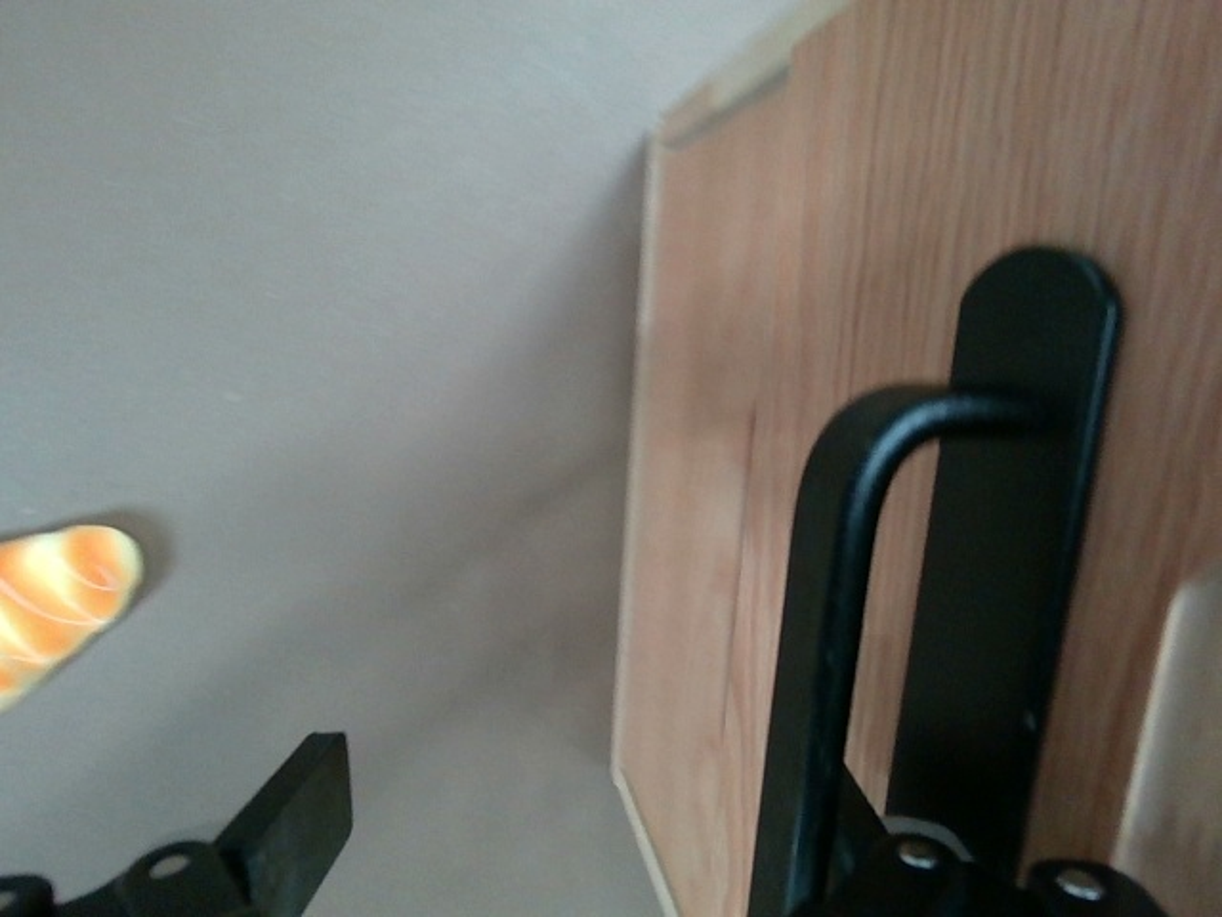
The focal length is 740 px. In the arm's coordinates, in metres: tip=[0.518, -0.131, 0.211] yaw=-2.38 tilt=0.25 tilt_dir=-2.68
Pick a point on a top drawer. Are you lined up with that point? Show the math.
Top drawer: at (764, 478)
Spot straight below the gripper: (489, 481)
Error right in the picture ≈ 0.073 m
Error up in the picture ≈ 0.033 m
Picture right, in the arm's axes = (cos(yaw), sin(yaw)) = (cos(-2.38), sin(-2.38)) = (-0.724, -0.690)
Picture up, in the arm's axes = (-sin(yaw), cos(yaw)) = (0.690, -0.724)
Move = error right * picture right + error up * picture up = 0.073 * (-0.724, -0.690) + 0.033 * (0.690, -0.724) = (-0.030, -0.074) m
New position = tip + move = (0.518, -0.131) + (-0.030, -0.074) = (0.488, -0.205) m
Length of the move = sqrt((-0.030)^2 + (-0.074)^2) = 0.080 m
Lined up (within 0.02 m)? 0.080 >= 0.02, so no
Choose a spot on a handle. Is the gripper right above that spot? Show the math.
Handle: at (852, 574)
Spot straight below the gripper: (489, 481)
Error right in the picture ≈ 0.031 m
Error up in the picture ≈ 0.050 m (as if seen from straight overhead; perspective puts the point's pixel below the landing spot)
Picture right, in the arm's axes = (cos(yaw), sin(yaw)) = (cos(-2.38), sin(-2.38)) = (-0.724, -0.690)
Picture up, in the arm's axes = (-sin(yaw), cos(yaw)) = (0.690, -0.724)
Move = error right * picture right + error up * picture up = 0.031 * (-0.724, -0.690) + 0.050 * (0.690, -0.724) = (0.012, -0.058) m
New position = tip + move = (0.518, -0.131) + (0.012, -0.058) = (0.530, -0.189) m
Length of the move = sqrt(0.012^2 + (-0.058)^2) = 0.059 m
Lined up (within 0.02 m)? 0.059 >= 0.02, so no
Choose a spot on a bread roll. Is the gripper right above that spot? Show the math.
Bread roll: at (60, 604)
Spot straight below the gripper: (489, 481)
Error right in the picture ≈ -0.177 m
Error up in the picture ≈ -0.033 m
Picture right, in the arm's axes = (cos(yaw), sin(yaw)) = (cos(-2.38), sin(-2.38)) = (-0.724, -0.690)
Picture up, in the arm's axes = (-sin(yaw), cos(yaw)) = (0.690, -0.724)
Move = error right * picture right + error up * picture up = -0.177 * (-0.724, -0.690) + (-0.033) * (0.690, -0.724) = (0.105, 0.146) m
New position = tip + move = (0.518, -0.131) + (0.105, 0.146) = (0.623, 0.015) m
Length of the move = sqrt(0.105^2 + 0.146^2) = 0.180 m
Lined up (within 0.02 m)? 0.180 >= 0.02, so no
